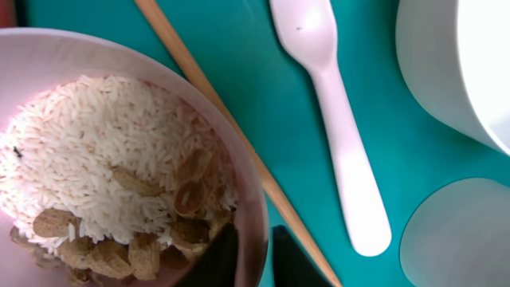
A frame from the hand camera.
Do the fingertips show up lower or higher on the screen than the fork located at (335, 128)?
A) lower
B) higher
A)
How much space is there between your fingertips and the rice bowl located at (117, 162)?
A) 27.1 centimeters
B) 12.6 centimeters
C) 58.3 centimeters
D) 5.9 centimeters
D)
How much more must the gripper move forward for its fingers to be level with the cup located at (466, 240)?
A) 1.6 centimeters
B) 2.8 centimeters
A)
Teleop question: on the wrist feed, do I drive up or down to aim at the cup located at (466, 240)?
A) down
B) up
A)
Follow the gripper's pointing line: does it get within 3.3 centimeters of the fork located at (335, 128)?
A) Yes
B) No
B)
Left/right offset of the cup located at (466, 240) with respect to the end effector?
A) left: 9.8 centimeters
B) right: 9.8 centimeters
B)
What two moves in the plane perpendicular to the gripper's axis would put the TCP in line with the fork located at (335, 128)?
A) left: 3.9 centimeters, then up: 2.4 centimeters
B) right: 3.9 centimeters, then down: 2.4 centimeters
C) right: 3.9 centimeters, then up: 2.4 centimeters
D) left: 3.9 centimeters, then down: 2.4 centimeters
C)
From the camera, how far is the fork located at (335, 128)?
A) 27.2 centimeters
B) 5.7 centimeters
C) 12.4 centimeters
C)
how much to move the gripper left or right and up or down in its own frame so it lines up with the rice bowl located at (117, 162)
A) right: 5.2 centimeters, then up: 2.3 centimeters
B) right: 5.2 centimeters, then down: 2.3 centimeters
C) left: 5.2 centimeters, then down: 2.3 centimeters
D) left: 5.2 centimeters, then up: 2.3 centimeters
D)
